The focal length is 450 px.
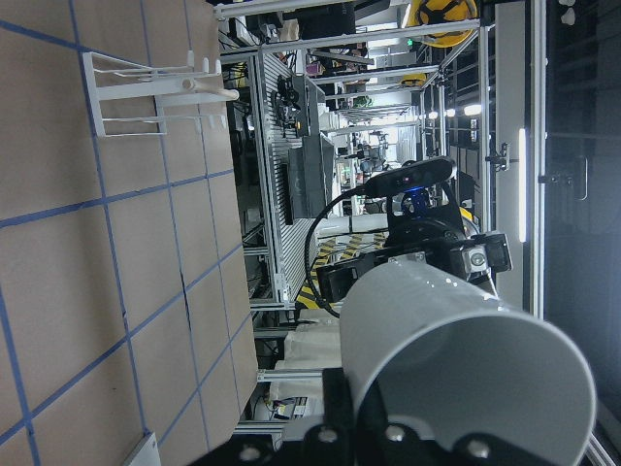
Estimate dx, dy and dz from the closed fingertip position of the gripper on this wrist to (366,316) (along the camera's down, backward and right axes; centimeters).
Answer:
(-2.9, 0.0, 0.6)

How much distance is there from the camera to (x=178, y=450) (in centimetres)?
94.4

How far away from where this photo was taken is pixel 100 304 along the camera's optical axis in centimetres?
70.9

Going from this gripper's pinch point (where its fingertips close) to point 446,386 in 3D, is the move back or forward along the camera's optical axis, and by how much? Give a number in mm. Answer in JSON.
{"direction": "forward", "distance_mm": 47}

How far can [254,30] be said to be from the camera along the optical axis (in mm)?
2010

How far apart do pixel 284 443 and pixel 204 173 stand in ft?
3.668

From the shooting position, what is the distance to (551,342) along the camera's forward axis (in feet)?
0.491

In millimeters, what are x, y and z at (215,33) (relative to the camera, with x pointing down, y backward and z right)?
(-600, -1341, -290)

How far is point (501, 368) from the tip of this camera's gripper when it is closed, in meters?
0.070

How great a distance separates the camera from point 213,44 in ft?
4.317

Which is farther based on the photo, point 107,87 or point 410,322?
point 107,87

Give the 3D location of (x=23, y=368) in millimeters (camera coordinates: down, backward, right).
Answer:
(164, -550, -355)

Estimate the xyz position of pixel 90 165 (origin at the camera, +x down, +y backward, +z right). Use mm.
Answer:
(-109, -707, -350)

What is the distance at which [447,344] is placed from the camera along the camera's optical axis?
0.218 meters

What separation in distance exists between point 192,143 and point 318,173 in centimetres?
106.6

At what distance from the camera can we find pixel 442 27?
1744mm

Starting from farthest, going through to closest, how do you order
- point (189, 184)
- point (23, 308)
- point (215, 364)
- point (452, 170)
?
point (215, 364), point (189, 184), point (23, 308), point (452, 170)

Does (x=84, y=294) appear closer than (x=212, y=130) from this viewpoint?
Yes

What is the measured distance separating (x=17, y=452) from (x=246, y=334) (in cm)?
94.6

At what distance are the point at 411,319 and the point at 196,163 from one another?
3.491ft

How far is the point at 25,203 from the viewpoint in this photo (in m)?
0.569

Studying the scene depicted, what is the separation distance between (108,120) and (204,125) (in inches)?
17.88

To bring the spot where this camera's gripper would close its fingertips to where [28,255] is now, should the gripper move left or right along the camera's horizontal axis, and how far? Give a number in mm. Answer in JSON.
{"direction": "left", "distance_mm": 373}

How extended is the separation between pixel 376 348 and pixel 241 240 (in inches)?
53.36

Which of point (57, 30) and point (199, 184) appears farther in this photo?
point (199, 184)

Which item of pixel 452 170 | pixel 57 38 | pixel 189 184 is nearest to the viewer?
pixel 452 170

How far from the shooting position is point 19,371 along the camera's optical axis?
0.543 m
